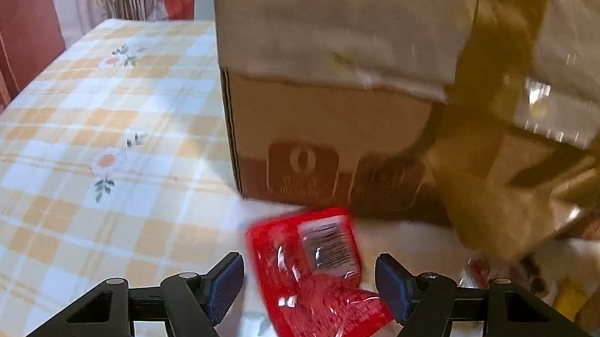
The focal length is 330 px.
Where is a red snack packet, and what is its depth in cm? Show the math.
Position in the image: (308, 264)
Endpoints: (265, 303), (360, 262)
Span in the image = √((360 − 265)² + (303 − 262)²) = 103 px
Real span ≈ 5.1 cm
Distance from the camera = focal length × real span / span in the image = 330 × 5.1 / 103 = 16.3 cm
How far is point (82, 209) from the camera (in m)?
0.18
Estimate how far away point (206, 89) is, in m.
0.28
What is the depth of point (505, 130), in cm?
12.4
